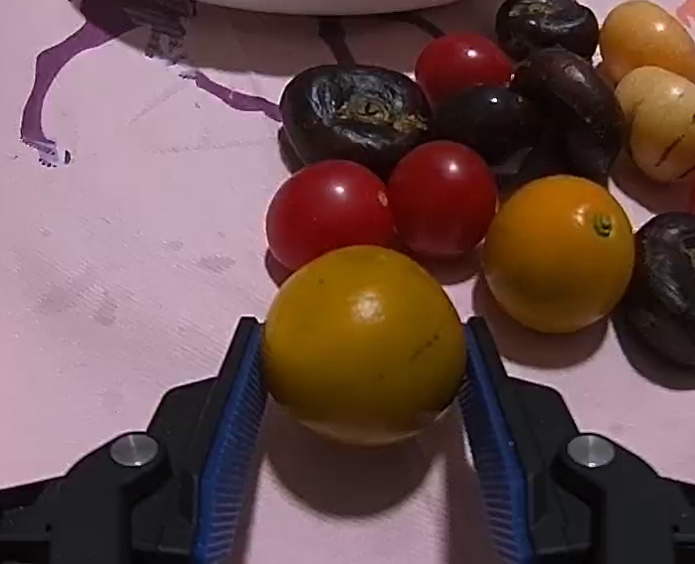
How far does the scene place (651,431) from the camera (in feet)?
0.439

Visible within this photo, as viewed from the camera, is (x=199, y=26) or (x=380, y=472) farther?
(x=199, y=26)

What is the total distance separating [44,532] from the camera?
0.229ft

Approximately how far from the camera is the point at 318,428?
10.7cm

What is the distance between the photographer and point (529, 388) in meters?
0.096

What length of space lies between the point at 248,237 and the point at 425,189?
0.165 feet

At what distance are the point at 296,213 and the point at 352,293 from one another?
44 millimetres

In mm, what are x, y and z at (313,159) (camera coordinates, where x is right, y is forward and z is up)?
(-9, 167, 34)

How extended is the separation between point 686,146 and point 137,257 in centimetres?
16.2

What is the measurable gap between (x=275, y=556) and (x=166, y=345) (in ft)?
0.187

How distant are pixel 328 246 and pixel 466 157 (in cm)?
4.2

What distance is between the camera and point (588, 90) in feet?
0.514

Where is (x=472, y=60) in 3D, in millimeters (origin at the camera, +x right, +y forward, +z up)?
(39, 179, 69)

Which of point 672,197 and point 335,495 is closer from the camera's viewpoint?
point 335,495

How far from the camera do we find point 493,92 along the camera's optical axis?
6.31 inches

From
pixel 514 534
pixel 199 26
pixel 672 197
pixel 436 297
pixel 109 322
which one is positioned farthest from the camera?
pixel 199 26

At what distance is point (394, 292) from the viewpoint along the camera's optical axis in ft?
0.342

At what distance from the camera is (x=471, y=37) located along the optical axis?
184 millimetres

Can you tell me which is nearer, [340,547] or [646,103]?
[340,547]

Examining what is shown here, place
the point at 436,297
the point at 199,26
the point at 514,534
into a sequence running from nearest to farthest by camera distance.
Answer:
1. the point at 514,534
2. the point at 436,297
3. the point at 199,26

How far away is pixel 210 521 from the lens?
0.076 meters

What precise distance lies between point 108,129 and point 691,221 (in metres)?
0.180

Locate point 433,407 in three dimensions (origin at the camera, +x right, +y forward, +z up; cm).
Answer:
(1.5, 10.7, -2.3)
